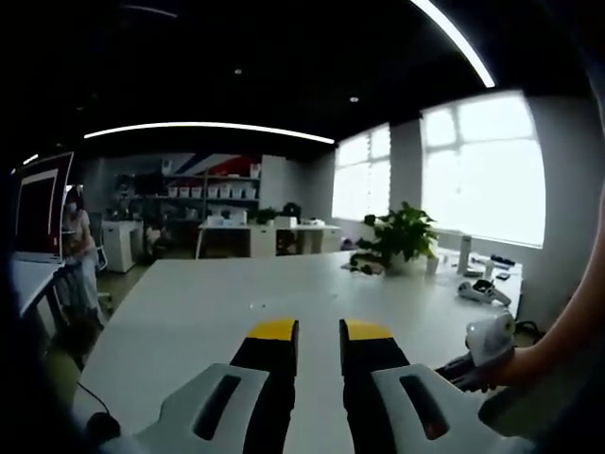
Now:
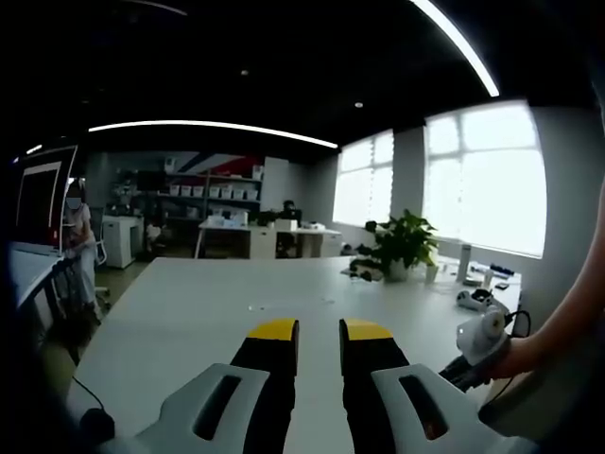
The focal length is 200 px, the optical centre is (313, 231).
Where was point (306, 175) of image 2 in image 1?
[304, 171]
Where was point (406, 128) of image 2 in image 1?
[403, 121]
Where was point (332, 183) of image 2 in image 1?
[330, 179]
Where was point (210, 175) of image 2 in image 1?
[208, 176]
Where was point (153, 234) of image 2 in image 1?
[153, 236]
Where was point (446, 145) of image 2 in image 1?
[443, 137]
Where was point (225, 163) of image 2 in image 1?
[222, 162]
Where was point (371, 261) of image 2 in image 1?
[371, 255]
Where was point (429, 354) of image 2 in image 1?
[430, 348]
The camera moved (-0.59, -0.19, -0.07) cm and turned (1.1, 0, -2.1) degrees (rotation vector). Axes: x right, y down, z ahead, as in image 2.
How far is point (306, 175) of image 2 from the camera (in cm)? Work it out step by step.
In image 1: (304, 171)
Lens distortion: small
With the camera's turn undone = (304, 171) rotated by (-1.1, 0, 2.1) degrees = (306, 175)
Parallax in x = 306 - 306 = 0 px, too small to triangulate
Depth by eye ≈ 538.6 cm
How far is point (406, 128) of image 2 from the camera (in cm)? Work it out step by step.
In image 1: (403, 121)
Lens distortion: too large to triangulate
Depth by eye ≈ 287.0 cm
